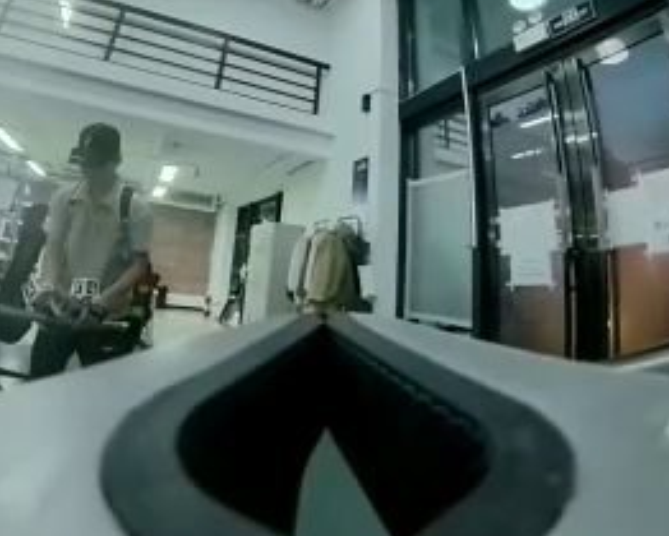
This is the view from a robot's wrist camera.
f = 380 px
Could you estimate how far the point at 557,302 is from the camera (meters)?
The camera is separated from the point at 557,302 by 2.2 m.
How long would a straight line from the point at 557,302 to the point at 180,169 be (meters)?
Taking depth into account, the point at 557,302 and the point at 180,169 are 4.7 m apart.
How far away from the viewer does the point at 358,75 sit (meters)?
In camera coordinates, the point at 358,75 has a depth of 3.7 m.
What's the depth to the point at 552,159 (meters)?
The estimated depth of the point at 552,159 from the camera is 2.2 m.
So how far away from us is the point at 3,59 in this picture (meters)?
In camera coordinates, the point at 3,59 has a depth of 2.5 m.
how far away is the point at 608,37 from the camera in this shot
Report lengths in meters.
The distance between the lens and the point at 608,37 is 1.7 m.
